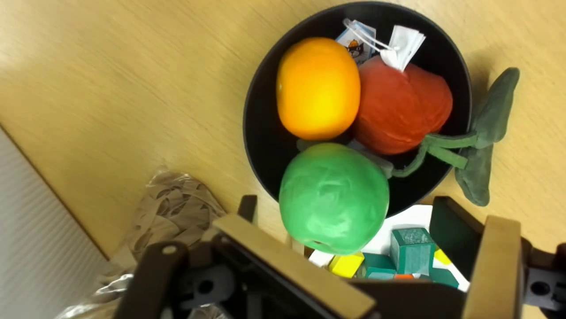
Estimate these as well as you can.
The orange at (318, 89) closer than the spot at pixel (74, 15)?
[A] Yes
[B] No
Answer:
A
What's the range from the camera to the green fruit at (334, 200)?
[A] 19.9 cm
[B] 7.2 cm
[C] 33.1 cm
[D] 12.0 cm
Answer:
A
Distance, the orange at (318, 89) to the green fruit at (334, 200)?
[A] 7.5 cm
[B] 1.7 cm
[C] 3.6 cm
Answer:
A
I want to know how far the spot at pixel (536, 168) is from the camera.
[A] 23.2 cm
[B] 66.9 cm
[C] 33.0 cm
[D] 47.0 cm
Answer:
C
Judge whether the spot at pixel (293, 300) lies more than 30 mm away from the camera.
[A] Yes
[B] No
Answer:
A
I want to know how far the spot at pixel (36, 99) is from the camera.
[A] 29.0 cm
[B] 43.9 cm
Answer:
A
